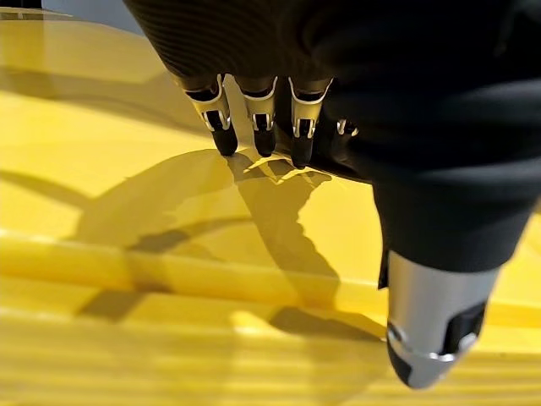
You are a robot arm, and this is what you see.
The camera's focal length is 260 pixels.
the surface at [183, 181] vs the surface at [264, 24] closest - The surface at [264, 24].
distance the surface at [340, 272] to the surface at [247, 268] - 1.5 inches.
depth to the surface at [121, 332] - 3.1 inches.
3D dist the surface at [121, 332] to the surface at [428, 332] - 3.4 inches.
the surface at [183, 181] to the surface at [316, 294] dist - 3.2 inches.
further back: the surface at [428, 332] or the surface at [316, 294] - The surface at [316, 294].
viewer distance to the surface at [340, 272] - 4.2 inches.
